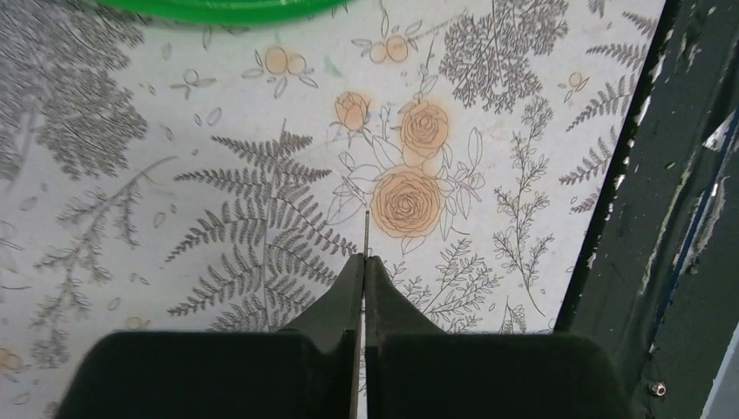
Q: Of pixel (646, 144) and pixel (308, 84), which is a longer way from the camera?
A: Pixel (646, 144).
Q: In this image, which is closer: pixel (80, 258) or pixel (647, 236)?
A: Pixel (80, 258).
Q: the thin metal blade near (366, 231) further than 4 inches from cam
Return a boolean.
A: True
Q: What's the range from the camera to pixel (211, 251), in inches?
A: 7.7 inches.
Q: Is pixel (121, 316) more than 5.7 inches from where the picture was taken? Return a boolean.
A: True
Q: Is it more than 4.4 inches from the camera to pixel (225, 258)? Return a boolean.
A: True
